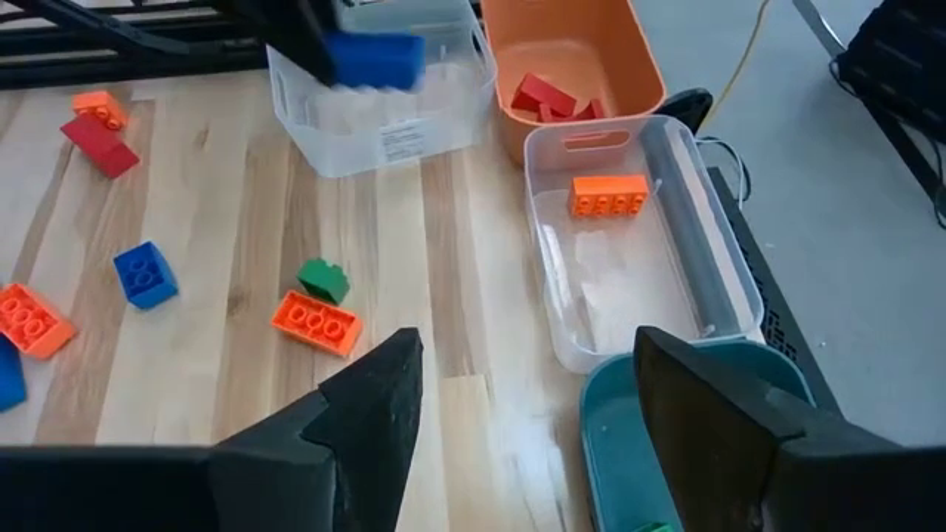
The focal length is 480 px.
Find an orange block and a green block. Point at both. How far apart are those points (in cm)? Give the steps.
Orange block: at (311, 319), depth ≈ 38.7 cm
Green block: at (322, 280), depth ≈ 39.3 cm
Difference in the image plane ≈ 3.3 cm
Depth difference = 39.3 - 38.7 = 0.6 cm
Distance = √(difference in the image plane² + depth difference²) = √(3.3² + 0.6²) = 3.4 cm
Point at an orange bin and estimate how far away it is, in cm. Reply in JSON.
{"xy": [572, 42], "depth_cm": 54.7}
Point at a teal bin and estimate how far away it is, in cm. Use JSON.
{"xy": [631, 501], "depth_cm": 34.2}
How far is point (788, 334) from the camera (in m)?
0.69
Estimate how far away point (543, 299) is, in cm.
41.7
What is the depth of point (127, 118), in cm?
50.6
